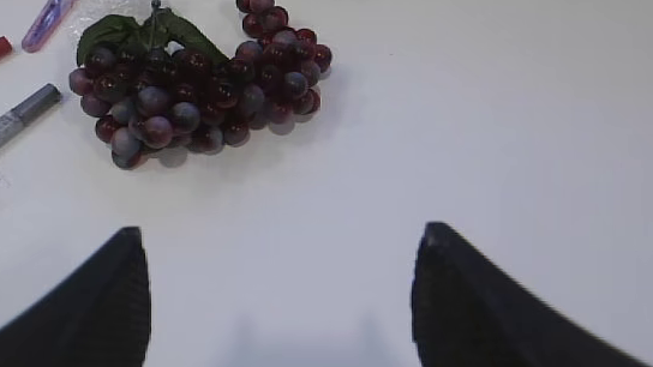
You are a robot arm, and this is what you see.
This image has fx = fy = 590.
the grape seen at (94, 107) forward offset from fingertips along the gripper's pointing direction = 24 centimeters
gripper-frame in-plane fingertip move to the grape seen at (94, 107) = left by 11 centimeters, down by 7 centimeters
